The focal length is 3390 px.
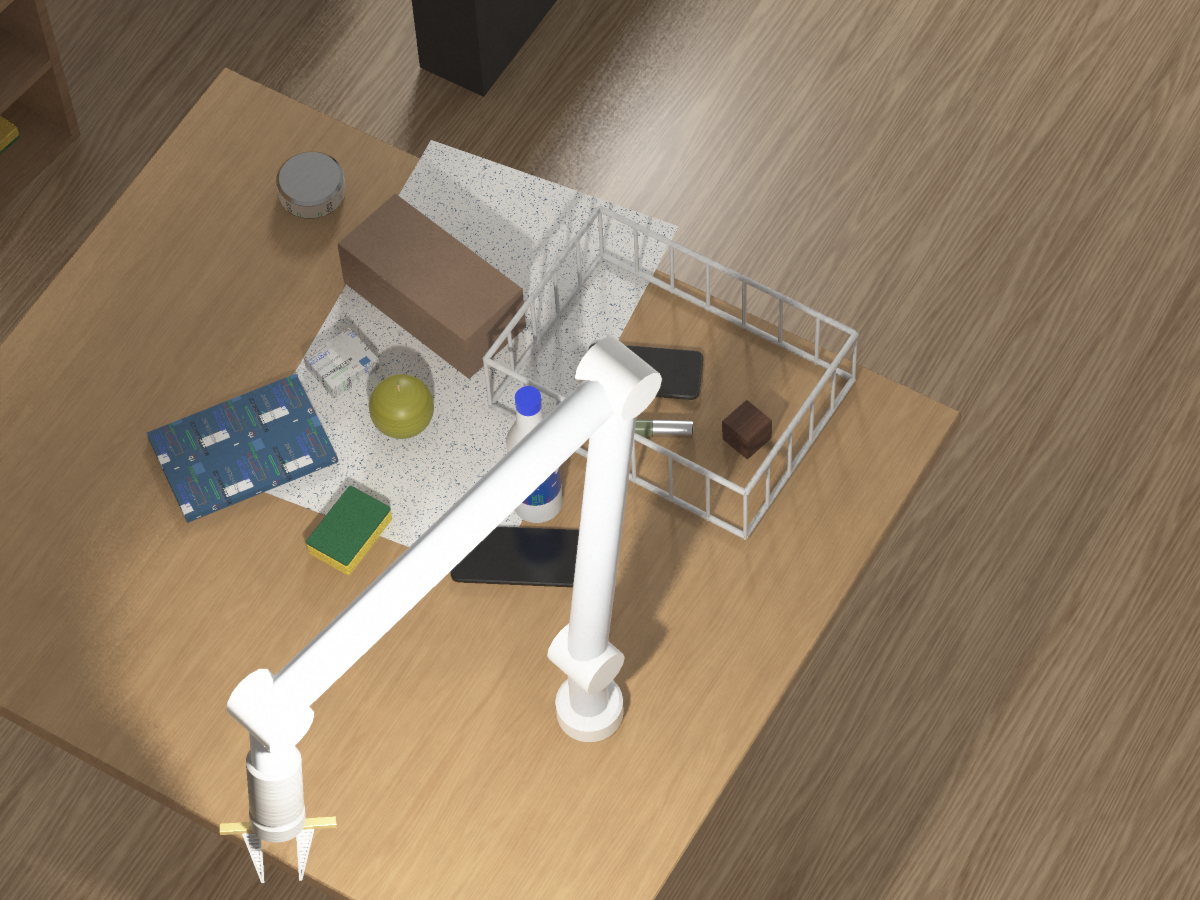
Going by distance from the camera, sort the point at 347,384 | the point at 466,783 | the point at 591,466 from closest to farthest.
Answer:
the point at 591,466
the point at 466,783
the point at 347,384

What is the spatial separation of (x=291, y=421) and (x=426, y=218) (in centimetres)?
30.2

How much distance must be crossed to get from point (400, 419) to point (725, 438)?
39.0cm

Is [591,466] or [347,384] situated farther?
[347,384]

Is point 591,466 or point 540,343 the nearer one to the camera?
point 591,466

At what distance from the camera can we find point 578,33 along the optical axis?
17.477ft

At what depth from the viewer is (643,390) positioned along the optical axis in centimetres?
336.2

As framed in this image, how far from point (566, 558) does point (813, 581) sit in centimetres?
29.1

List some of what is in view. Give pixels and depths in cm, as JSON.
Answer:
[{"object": "phone", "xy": [521, 558], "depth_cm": 399.2}, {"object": "battery", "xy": [664, 428], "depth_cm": 406.7}]

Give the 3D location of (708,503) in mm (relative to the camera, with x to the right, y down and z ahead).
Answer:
(127, 63, 3986)

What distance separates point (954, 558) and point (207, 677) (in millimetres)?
1304

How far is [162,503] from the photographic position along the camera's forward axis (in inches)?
159.75

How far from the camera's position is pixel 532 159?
17.064ft

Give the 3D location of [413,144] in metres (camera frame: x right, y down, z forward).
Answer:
(-0.287, -0.470, 5.223)

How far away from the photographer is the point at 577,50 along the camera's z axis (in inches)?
209.03

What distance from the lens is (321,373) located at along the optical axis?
13.510 feet

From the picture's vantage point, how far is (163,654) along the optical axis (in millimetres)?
3950

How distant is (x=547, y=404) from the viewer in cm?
411.3
